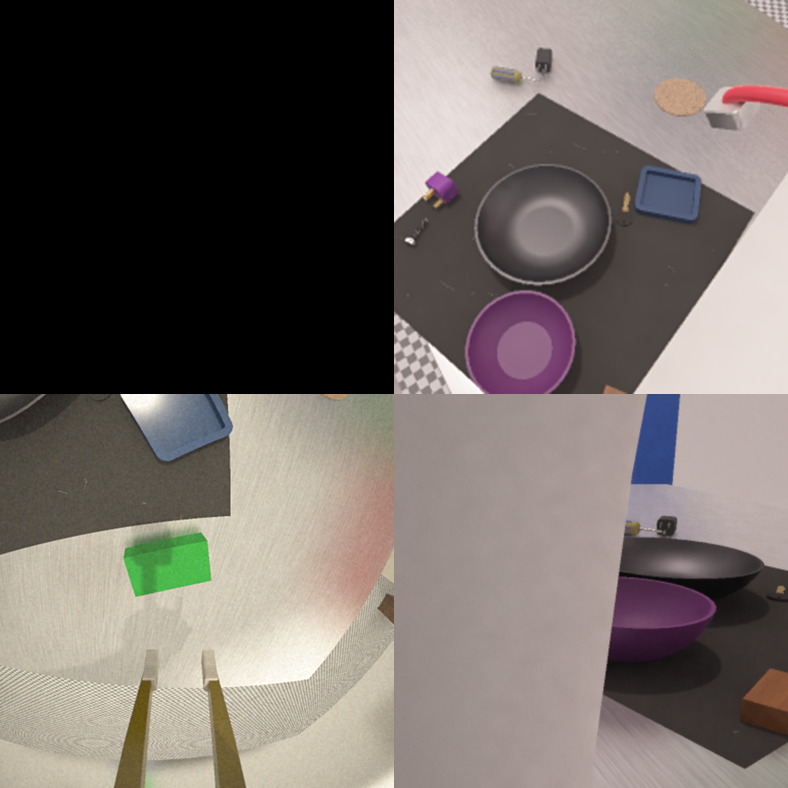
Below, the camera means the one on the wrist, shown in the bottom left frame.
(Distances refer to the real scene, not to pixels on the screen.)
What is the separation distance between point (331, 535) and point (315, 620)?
0.172 m

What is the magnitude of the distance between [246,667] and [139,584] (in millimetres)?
286

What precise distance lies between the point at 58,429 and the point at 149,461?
0.102 metres

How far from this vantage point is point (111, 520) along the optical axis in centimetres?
21.8

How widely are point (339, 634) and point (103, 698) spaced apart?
2.090m

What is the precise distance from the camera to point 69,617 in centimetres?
27.0

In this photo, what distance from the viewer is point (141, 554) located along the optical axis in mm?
219

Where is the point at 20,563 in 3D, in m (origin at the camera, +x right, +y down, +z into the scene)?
(-0.214, -0.034, 0.214)

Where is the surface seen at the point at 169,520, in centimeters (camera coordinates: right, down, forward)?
(-2.9, -7.6, 23.3)

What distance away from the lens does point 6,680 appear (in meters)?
1.510

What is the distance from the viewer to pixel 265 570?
0.974ft

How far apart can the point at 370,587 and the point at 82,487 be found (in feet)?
1.748

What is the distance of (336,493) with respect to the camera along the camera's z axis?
0.827 feet

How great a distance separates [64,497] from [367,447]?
0.412 metres

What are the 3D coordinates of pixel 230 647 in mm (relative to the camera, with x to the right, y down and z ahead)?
(58, 95, 369)

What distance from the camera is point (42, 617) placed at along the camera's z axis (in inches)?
10.27

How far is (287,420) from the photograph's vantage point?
19.1cm

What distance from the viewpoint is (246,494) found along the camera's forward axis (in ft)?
0.768
